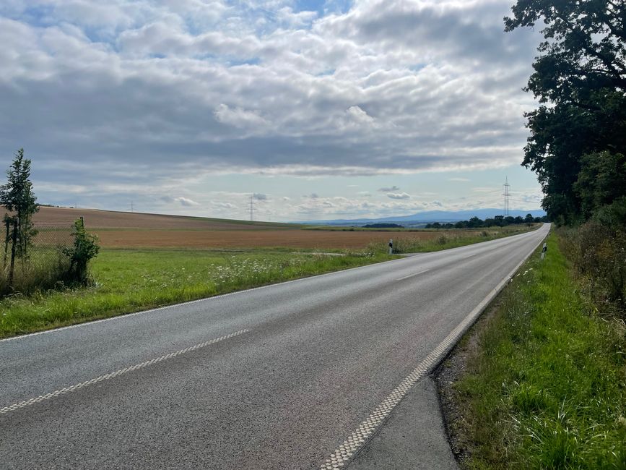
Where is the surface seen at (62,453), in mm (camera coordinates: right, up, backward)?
(-2011, -1753, -3324)

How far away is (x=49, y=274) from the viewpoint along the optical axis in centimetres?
1109

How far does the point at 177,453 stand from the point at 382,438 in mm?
1751

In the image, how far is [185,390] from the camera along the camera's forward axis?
4.61 meters

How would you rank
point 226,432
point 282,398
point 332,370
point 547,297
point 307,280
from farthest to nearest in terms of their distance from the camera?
point 307,280, point 547,297, point 332,370, point 282,398, point 226,432

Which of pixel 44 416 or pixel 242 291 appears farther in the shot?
pixel 242 291

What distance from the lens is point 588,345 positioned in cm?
612

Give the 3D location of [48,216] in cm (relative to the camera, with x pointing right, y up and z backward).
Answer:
(-4139, 288, -6488)

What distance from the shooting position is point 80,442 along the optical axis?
349 cm

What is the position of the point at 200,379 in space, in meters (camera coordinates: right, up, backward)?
(-1.33, -1.71, -4.90)

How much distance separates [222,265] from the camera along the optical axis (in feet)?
73.7

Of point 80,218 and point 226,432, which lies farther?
point 80,218

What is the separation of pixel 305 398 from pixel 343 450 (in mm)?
1027

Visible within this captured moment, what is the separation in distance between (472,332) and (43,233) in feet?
37.0

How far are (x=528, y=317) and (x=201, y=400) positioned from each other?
6152 millimetres

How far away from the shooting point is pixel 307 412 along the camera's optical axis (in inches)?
163

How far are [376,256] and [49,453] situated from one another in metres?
21.4

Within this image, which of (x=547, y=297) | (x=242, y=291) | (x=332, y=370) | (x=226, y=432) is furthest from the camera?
(x=242, y=291)

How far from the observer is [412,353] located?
20.2 ft

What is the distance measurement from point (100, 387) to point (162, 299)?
5534mm

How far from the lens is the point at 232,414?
4.04m

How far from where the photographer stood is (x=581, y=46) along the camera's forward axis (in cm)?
1839
